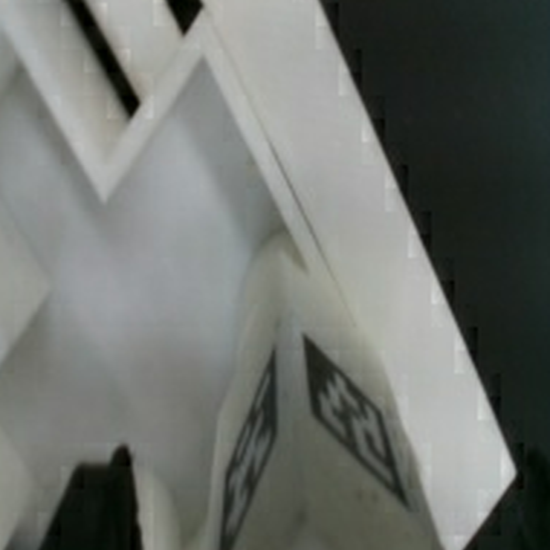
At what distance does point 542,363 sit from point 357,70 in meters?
0.085

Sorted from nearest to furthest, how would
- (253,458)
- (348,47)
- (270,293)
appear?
1. (253,458)
2. (270,293)
3. (348,47)

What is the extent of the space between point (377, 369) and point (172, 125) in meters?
0.070

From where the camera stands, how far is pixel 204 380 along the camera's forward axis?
0.147m

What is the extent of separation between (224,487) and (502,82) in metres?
0.105

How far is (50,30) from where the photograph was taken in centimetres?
11.4

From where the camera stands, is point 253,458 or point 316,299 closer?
point 253,458

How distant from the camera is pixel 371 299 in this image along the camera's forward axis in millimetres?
115

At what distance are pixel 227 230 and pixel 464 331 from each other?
8.0 cm

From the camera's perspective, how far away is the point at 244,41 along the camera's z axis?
0.103 meters

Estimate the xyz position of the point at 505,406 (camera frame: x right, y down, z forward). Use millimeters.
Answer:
(79, 25, 154)

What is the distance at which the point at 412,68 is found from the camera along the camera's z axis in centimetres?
13.3

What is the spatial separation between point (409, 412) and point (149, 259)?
8.0 centimetres

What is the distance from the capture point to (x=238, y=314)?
0.141 metres

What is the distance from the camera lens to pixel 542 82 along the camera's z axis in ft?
0.444

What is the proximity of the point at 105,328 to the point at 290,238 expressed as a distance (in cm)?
5.9

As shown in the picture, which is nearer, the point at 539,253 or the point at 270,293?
the point at 270,293

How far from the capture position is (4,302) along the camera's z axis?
0.124m

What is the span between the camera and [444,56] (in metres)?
0.133

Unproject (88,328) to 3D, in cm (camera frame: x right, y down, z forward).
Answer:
(-5.7, 0.9, 14.3)

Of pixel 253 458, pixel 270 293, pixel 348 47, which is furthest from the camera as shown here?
pixel 348 47

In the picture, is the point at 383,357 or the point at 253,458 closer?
the point at 253,458

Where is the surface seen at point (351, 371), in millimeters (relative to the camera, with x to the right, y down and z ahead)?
(17, 12, 98)
